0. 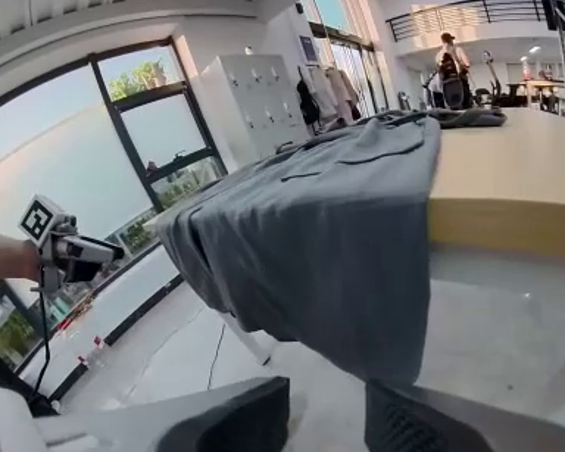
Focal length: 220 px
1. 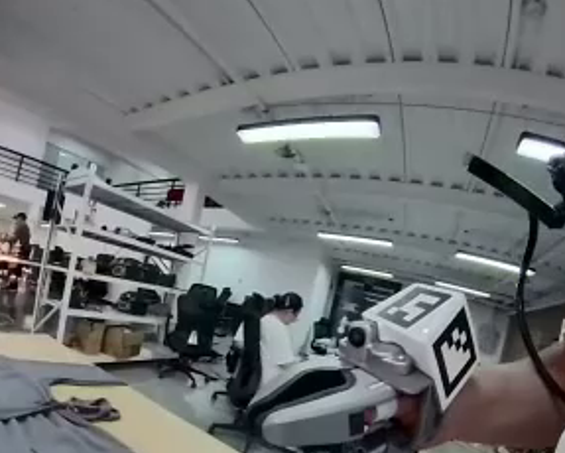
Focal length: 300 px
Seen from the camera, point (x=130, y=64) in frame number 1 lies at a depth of 2.40m.
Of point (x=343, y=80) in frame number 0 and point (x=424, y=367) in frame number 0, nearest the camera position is point (x=424, y=367) in frame number 0.
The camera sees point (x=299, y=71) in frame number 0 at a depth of 3.11m.
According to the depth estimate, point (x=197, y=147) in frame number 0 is 2.67m from the camera.
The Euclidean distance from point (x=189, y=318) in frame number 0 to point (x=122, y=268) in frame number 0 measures 1.07m.
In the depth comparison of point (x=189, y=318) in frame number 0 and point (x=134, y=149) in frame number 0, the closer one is point (x=189, y=318) in frame number 0.
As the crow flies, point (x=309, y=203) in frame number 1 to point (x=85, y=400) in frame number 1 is 4.92m.
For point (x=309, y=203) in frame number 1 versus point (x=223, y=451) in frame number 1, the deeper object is point (x=309, y=203) in frame number 1.
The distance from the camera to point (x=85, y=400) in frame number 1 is 0.49m.
